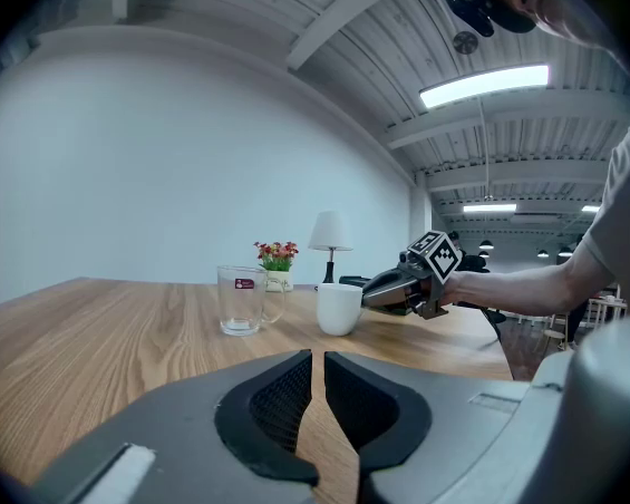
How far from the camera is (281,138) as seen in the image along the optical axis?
1285mm

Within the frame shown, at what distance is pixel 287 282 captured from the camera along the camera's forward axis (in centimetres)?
61.8

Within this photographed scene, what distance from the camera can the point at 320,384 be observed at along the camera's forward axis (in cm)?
14.1

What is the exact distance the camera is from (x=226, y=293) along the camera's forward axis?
0.209m

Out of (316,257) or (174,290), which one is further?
(316,257)

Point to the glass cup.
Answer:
(240,300)

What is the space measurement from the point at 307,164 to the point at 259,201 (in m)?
0.610

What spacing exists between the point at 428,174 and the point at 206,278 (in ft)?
13.969

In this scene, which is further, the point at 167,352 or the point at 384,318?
the point at 384,318

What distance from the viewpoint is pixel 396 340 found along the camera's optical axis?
0.248m

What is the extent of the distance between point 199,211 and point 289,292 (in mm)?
848

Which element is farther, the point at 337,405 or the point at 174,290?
the point at 174,290

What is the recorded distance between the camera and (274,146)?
1.253 metres

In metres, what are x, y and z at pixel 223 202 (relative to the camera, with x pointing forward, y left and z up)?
(1.038, 0.616, 0.344)

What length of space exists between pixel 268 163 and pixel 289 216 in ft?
1.519

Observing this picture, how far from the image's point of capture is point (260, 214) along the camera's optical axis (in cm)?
121.4

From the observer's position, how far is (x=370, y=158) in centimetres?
212.7

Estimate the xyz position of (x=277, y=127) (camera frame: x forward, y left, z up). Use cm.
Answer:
(125.0, 31.3, 106.8)
